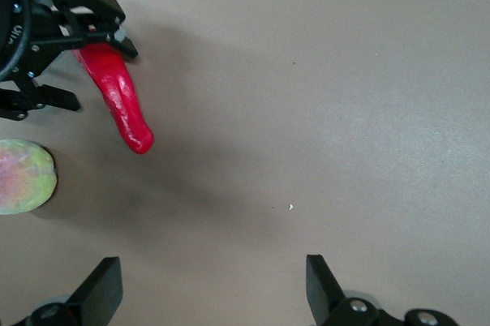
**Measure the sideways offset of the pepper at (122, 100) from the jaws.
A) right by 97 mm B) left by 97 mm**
B

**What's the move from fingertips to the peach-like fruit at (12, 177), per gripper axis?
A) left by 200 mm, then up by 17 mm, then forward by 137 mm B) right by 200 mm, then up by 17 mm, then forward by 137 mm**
A

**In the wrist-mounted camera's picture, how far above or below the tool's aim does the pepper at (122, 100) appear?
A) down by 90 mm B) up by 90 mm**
B

